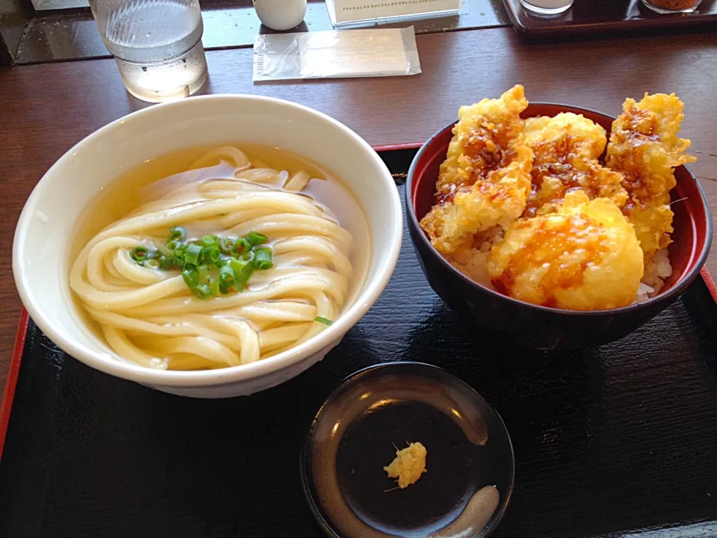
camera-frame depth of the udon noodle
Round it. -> approx. 17 in
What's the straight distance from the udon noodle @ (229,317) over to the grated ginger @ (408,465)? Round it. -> approx. 5 in
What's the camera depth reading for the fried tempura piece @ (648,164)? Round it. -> approx. 17 in
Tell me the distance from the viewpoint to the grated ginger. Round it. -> approx. 16 in
